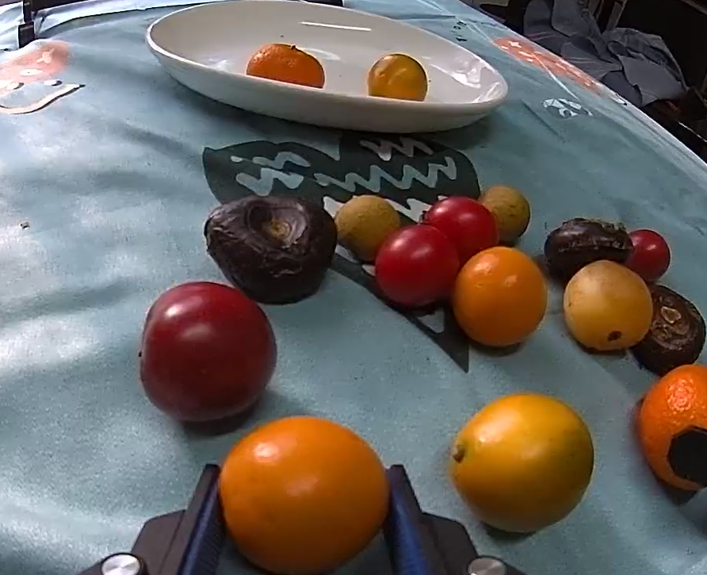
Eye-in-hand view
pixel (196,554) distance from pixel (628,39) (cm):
155.8
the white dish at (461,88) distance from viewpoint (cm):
35.9
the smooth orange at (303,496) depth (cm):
9.2
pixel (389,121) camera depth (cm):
24.8
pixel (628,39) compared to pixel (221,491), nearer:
pixel (221,491)
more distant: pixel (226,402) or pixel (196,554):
pixel (226,402)
